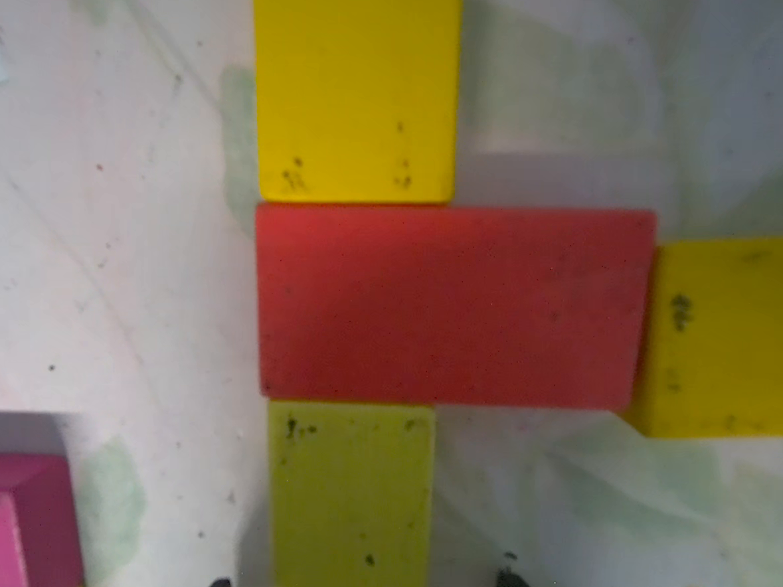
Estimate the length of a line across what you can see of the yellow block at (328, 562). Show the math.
Real span ≈ 2.8 cm
Edge pixels: (272, 562), (428, 562)
Span in pixels = 428 - 272 = 156 px
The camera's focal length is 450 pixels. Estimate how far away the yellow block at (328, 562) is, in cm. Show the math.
Depth = focal length * real span / span in pixels = 450 * 2.8 / 156 = 8.1 cm
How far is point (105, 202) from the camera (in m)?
0.084
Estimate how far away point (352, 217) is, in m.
0.067
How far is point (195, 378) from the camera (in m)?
0.091
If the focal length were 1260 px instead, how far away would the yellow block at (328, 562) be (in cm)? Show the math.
Depth = focal length * real span / span in pixels = 1260 * 2.8 / 156 = 22.6 cm
